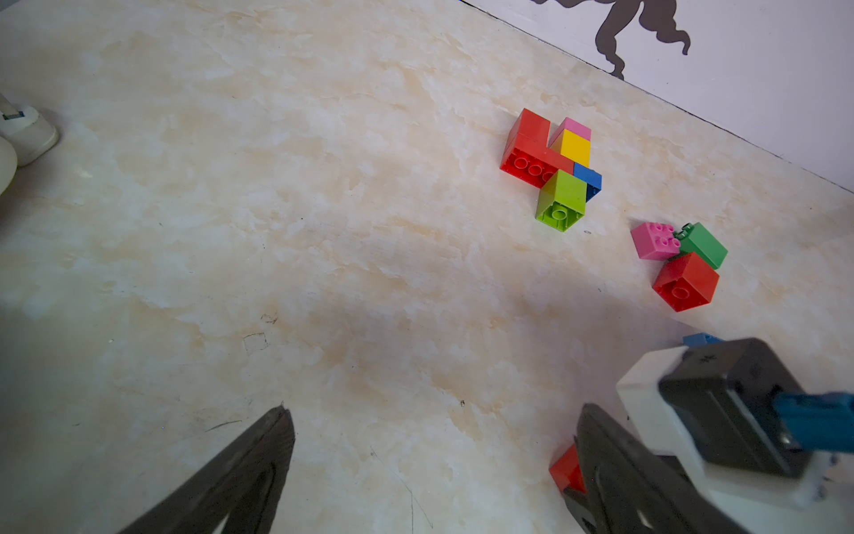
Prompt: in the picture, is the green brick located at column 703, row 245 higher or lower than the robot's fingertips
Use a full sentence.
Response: In the picture, the green brick located at column 703, row 245 appears higher than the robot's fingertips.

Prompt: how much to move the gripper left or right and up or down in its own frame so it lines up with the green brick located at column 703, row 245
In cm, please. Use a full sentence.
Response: To line the gripper up with the green brick located at column 703, row 245 in its own frame, it should move 27.4cm right and 3.9cm down.

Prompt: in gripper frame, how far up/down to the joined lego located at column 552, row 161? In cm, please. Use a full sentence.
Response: The gripper's vertical error to the joined lego located at column 552, row 161, expressed in its own frame, is 3.4cm up.

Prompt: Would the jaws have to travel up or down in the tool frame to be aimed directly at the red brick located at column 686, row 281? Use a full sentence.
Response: To aim directly at the red brick located at column 686, row 281, the end effector must shift, in its own frame, down.

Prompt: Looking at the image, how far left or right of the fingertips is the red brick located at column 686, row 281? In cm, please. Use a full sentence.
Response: The TCP must translate sideways to align with the red brick located at column 686, row 281, by 24.0cm right.

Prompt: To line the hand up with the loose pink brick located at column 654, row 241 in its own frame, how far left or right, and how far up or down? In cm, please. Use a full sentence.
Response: To center the loose pink brick located at column 654, row 241 on the tool axis, the gripper moves 22.6cm right and 3.6cm down.

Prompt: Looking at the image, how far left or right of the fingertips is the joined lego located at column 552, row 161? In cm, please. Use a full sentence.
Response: The TCP must translate sideways to align with the joined lego located at column 552, row 161, by 11.8cm right.

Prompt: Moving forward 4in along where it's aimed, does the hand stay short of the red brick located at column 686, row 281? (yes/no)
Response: Yes.

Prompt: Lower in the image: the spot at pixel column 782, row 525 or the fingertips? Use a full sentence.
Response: The spot at pixel column 782, row 525 is lower in the image.

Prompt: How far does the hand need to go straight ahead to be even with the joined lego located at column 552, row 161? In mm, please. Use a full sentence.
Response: The along-axis distance from the fingertips to the joined lego located at column 552, row 161 works out to 234mm.

